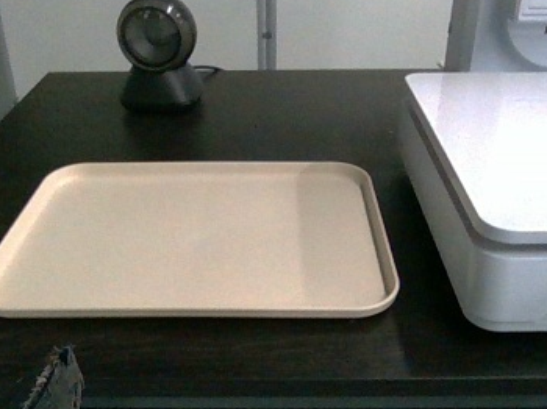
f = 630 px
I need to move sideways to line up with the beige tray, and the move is 134 mm left.
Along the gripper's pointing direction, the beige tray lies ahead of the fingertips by 356 mm.
